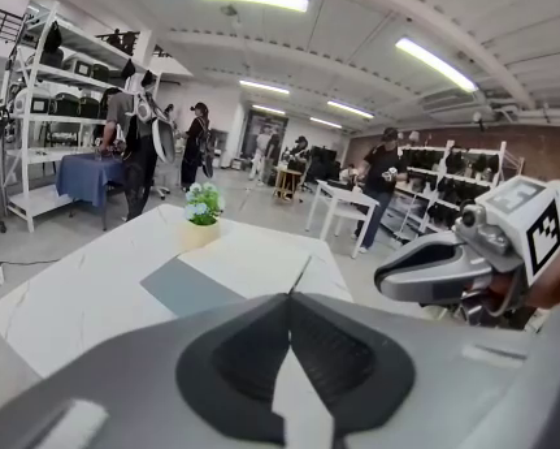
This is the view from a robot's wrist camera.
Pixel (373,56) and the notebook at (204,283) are 11.9 feet apart.
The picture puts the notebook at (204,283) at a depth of 1.0 feet.
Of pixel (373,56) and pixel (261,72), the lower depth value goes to pixel (373,56).
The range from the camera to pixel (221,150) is 16.4 feet.
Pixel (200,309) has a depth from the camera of 0.9 feet.
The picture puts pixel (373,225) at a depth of 8.8 feet.
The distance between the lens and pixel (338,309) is 0.3 feet.
